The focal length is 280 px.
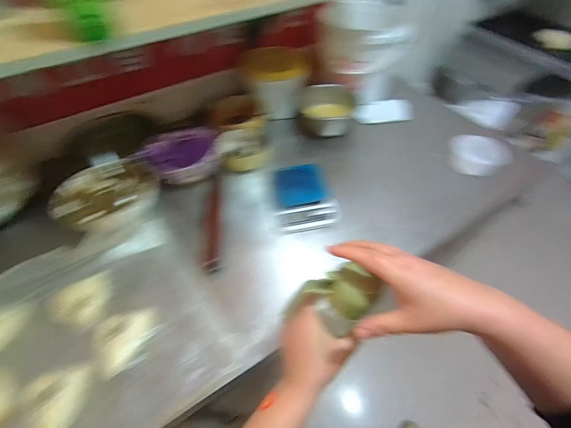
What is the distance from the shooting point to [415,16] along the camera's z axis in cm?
112.3

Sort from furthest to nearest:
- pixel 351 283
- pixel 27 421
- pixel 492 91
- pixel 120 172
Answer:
pixel 492 91 → pixel 120 172 → pixel 27 421 → pixel 351 283

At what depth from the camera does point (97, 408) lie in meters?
0.453

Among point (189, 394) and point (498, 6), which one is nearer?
point (189, 394)

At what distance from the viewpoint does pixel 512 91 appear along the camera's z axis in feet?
4.072

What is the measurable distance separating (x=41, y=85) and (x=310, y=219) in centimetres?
78.7

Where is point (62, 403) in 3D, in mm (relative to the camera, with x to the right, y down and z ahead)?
(-341, 290, 450)

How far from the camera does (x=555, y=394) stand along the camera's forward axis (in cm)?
23.4

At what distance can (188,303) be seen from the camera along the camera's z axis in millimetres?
543

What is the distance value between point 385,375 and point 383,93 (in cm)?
125.4

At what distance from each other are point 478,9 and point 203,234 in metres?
1.680

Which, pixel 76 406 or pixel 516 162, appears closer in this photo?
pixel 76 406

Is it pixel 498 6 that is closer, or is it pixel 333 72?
pixel 333 72

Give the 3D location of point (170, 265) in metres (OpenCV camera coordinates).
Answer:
(-0.236, 0.107, 0.594)

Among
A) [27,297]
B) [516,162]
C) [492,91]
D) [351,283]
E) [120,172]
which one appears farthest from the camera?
[492,91]

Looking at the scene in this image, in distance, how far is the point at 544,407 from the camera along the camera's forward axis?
0.257m

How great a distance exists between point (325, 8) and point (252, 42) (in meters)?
0.244

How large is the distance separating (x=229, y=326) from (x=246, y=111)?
0.674 metres

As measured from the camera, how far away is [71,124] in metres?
0.741

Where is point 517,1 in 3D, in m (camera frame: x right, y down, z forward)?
(1.150, -1.053, 1.299)

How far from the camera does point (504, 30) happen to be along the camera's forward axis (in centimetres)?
139.4

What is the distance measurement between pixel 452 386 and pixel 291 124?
47.98 inches

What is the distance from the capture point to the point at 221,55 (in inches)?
34.06
